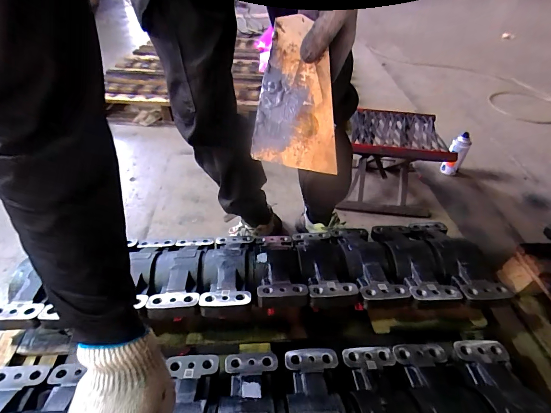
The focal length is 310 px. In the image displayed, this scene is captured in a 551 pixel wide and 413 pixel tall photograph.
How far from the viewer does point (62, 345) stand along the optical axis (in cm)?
55.5

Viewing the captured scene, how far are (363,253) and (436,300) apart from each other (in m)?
0.142

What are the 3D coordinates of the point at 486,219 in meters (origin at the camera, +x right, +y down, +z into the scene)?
(0.705, 0.043, 1.038)

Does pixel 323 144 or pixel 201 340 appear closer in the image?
pixel 323 144

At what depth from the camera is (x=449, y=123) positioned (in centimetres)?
165.2

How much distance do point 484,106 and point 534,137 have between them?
12.71 inches

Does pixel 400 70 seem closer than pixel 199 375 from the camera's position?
No

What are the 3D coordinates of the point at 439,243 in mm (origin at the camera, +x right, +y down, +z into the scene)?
(327, 73, 618)

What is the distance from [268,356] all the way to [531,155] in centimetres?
144.9

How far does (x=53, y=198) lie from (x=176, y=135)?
1077 mm

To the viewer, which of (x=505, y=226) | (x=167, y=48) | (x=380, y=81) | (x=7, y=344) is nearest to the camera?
(x=167, y=48)

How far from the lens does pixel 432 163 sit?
3.958ft

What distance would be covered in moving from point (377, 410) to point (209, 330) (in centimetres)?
30.5

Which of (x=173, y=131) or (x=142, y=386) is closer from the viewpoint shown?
(x=142, y=386)

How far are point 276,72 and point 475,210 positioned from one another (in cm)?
98.8

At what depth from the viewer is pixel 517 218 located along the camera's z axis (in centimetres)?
104.3

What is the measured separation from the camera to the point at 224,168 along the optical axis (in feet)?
2.033

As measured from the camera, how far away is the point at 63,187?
0.864 ft

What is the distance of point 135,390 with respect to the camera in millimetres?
302

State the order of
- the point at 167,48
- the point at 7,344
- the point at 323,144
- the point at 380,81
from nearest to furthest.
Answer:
1. the point at 323,144
2. the point at 167,48
3. the point at 7,344
4. the point at 380,81

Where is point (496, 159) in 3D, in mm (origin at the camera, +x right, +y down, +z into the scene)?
(952, -204, 1341)

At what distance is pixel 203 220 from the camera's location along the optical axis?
37.46 inches

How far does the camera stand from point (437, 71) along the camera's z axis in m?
1.969
